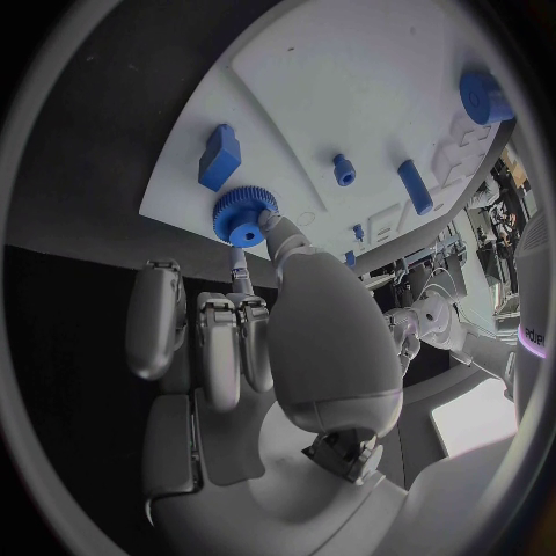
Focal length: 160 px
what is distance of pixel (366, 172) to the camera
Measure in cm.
Roughly 9.9 cm.
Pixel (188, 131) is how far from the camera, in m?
Roughly 0.063 m.
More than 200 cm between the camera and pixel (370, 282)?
No.
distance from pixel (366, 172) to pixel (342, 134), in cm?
Roughly 4.4 cm.
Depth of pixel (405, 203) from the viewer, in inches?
Roughly 6.7 in.
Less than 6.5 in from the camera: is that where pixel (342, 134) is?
Yes.
